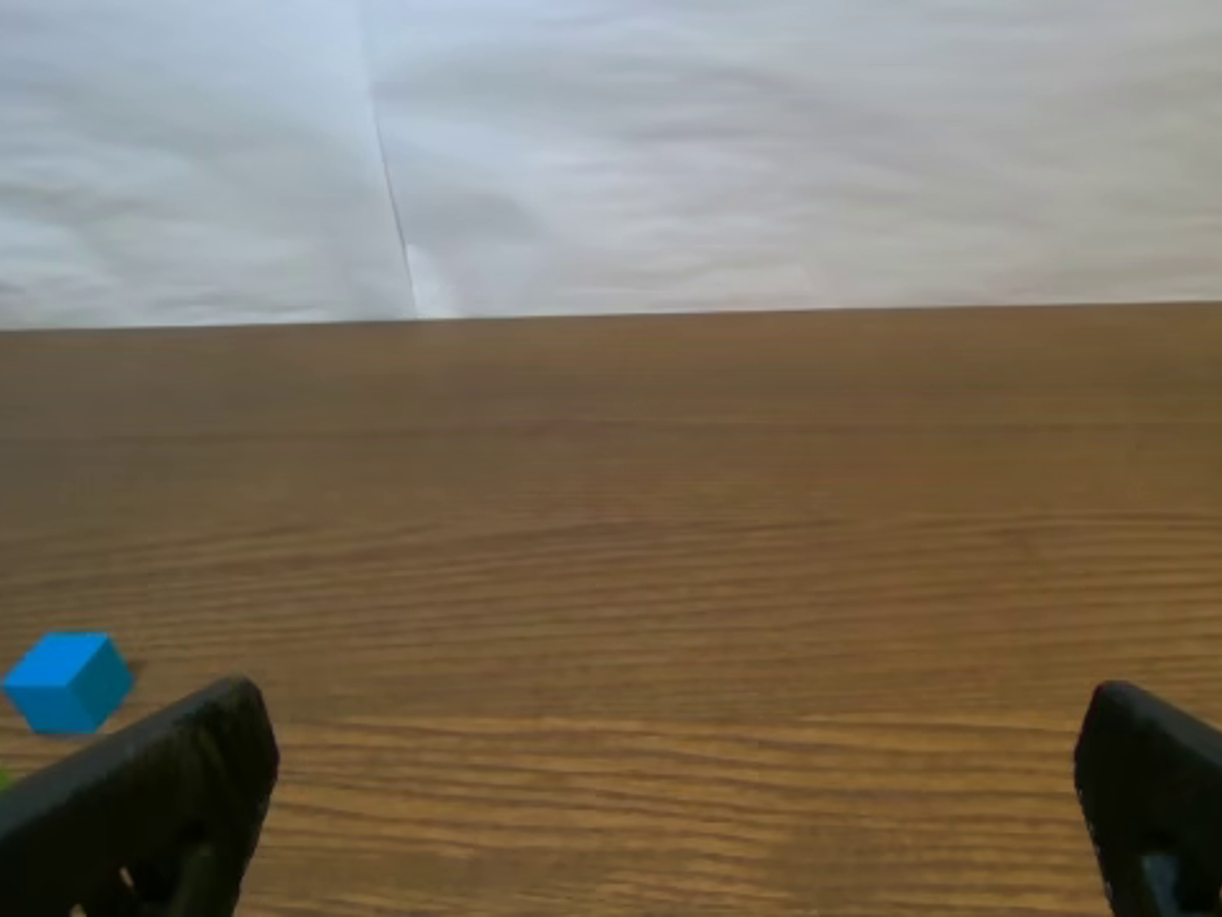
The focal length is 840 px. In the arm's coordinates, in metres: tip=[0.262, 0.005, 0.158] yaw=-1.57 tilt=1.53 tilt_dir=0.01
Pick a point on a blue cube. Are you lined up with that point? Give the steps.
Blue cube: at (67, 678)
Spot straight below the gripper: below the image
Offset right in the image ~ -0.235 m
Offset up in the image ~ 0.149 m
Image right, in the arm's axes = (cos(yaw), sin(yaw)) = (cos(-1.57), sin(-1.57)) = (0.001, -1.000)
Image up, in the arm's axes = (-sin(yaw), cos(yaw)) = (1.000, 0.001)
Move = offset right * image right + offset up * image up = -0.235 * (0.001, -1.000) + 0.149 * (1.000, 0.001) = (0.149, 0.235) m
Target = tip + move = (0.262, 0.005) + (0.149, 0.235) = (0.411, 0.240) m
Distance to move = sqrt(0.149**2 + 0.235**2) = 0.278 m
Lined up (within 0.02 m)? 0.278 >= 0.02, so no
